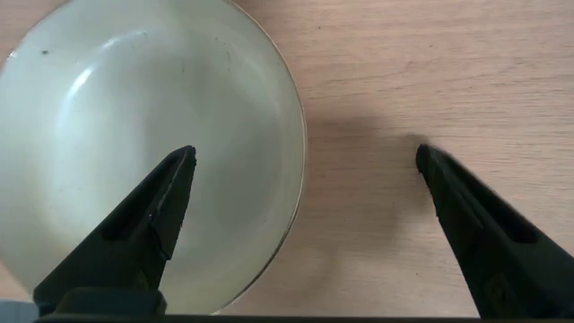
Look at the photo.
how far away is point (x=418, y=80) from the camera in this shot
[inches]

5.6 in

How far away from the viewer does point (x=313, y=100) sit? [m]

0.147 m

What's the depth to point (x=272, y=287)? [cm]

15.5 cm

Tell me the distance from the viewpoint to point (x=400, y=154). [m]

0.147 m

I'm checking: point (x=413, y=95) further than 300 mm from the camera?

no

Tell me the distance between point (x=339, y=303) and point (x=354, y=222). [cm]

4.2 cm

